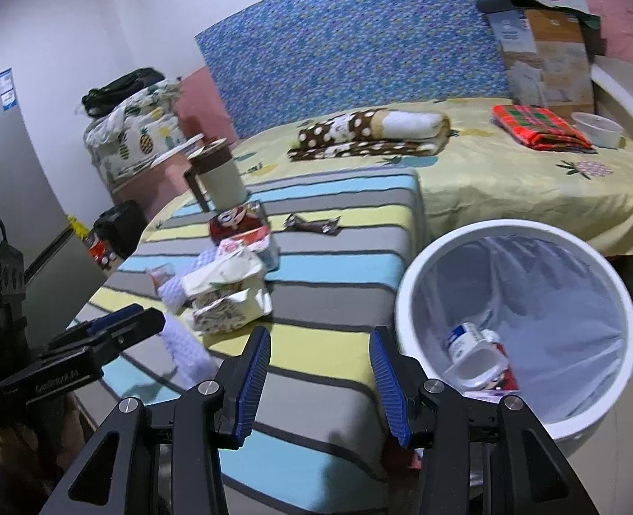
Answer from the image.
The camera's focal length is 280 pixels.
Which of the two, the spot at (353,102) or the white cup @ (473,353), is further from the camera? spot at (353,102)
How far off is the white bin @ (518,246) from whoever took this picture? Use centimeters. 26
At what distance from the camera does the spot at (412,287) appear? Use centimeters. 24
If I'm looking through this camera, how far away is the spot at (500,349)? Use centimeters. 29
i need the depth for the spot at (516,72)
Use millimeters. 783
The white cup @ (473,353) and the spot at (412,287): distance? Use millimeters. 104
